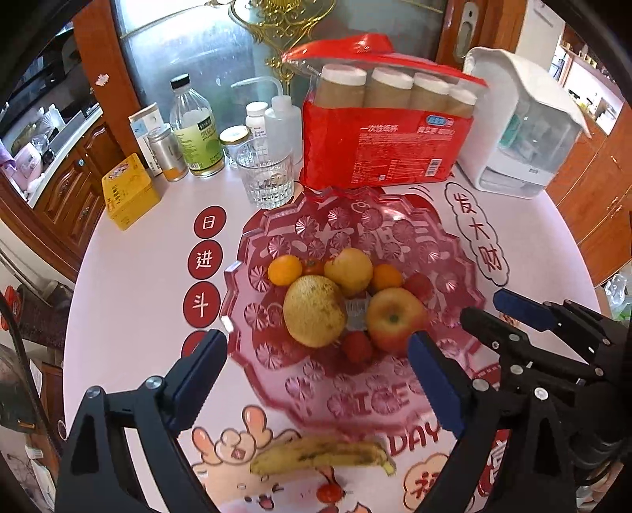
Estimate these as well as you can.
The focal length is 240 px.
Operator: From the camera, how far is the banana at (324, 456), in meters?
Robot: Approx. 0.176m
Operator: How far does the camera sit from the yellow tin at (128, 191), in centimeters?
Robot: Approx. 32.2cm
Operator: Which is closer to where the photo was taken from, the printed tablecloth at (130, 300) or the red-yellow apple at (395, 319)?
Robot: The red-yellow apple
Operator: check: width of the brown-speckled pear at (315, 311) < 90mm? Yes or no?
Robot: Yes
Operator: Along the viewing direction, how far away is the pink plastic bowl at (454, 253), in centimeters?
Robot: Approx. 24.7cm
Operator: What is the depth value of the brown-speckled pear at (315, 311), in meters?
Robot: Approx. 0.212m
